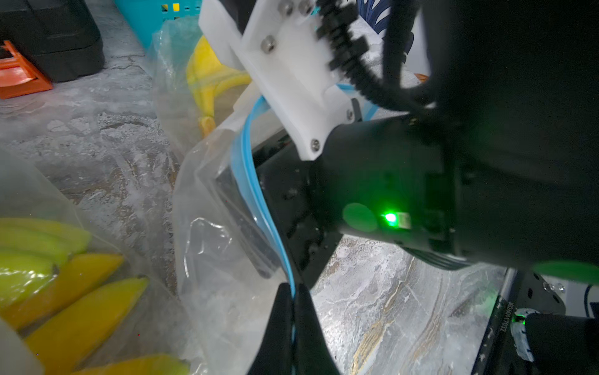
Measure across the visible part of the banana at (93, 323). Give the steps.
Physical span ≈ 3.0 cm
Edge pixels: (76, 301), (105, 339)
Span in pixels = sqrt((105 - 76)^2 + (339 - 301)^2) = 48 px
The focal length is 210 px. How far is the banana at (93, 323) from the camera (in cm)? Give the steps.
Depth = focal length * physical span / span in pixels = 210 * 3.0 / 48 = 13.1 cm
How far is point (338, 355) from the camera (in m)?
0.193
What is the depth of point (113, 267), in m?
0.154
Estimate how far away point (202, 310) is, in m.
0.174
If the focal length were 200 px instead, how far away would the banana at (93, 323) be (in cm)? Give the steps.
Depth = focal length * physical span / span in pixels = 200 * 3.0 / 48 = 12.5 cm
